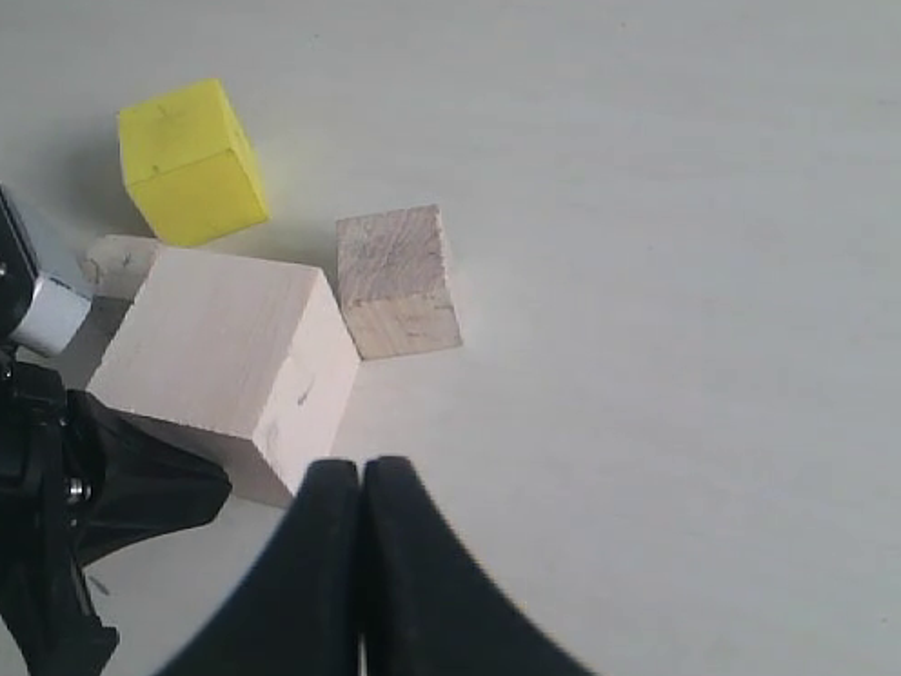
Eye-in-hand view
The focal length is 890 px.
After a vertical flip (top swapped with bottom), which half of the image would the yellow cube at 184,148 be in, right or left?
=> left
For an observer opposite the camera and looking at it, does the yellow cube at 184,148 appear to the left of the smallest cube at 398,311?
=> no
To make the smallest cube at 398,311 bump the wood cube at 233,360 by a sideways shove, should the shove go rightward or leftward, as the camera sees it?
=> leftward
